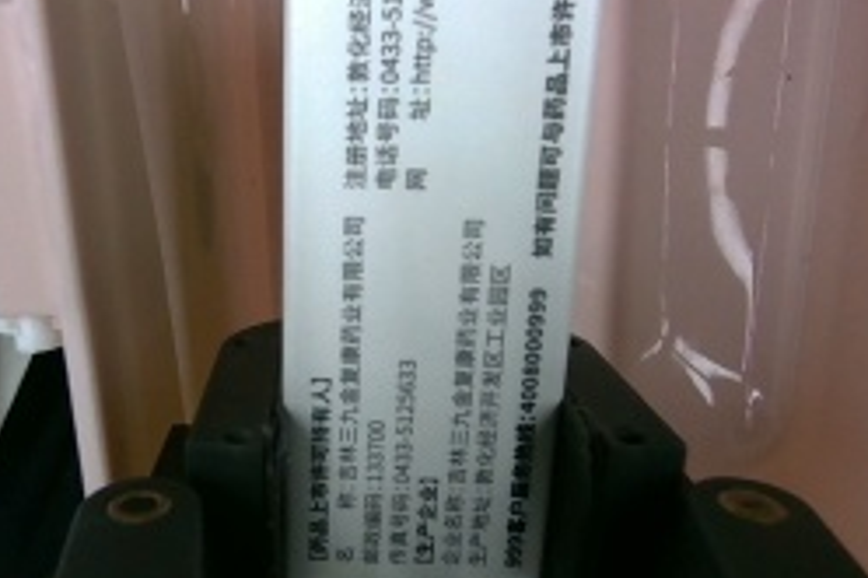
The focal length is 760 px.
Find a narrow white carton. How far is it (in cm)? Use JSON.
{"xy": [442, 8], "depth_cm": 7.3}
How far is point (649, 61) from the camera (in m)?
0.191
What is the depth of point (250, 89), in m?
0.194
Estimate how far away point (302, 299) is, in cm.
8.2
